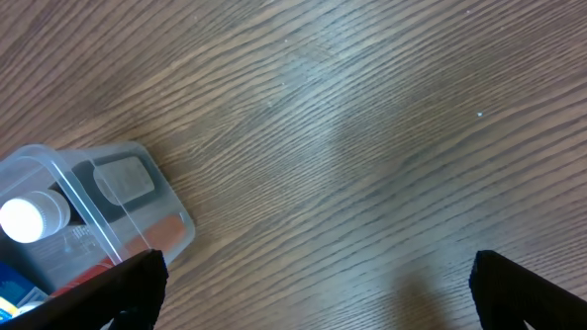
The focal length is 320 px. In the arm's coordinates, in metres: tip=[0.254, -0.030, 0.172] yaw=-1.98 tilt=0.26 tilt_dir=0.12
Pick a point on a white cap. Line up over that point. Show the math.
White cap: at (34, 212)
Spot straight below the gripper: (344, 148)
Error right in the image ≈ -0.185 m
Error up in the image ≈ -0.024 m
Image right, in the arm's axes = (cos(yaw), sin(yaw)) = (cos(-1.98), sin(-1.98)) = (-0.398, -0.917)
Image up, in the arm's axes = (-sin(yaw), cos(yaw)) = (0.917, -0.398)
Move = error right × image right + error up × image up = -0.185 × (-0.398, -0.917) + (-0.024) × (0.917, -0.398) = (0.052, 0.179) m
New position = tip + move = (0.254, -0.030) + (0.052, 0.179) = (0.306, 0.149) m
Length of the move = √(0.052² + 0.179²) = 0.186 m
Lined up before the move (within 0.02 m)? 0.186 ≥ 0.02, so no
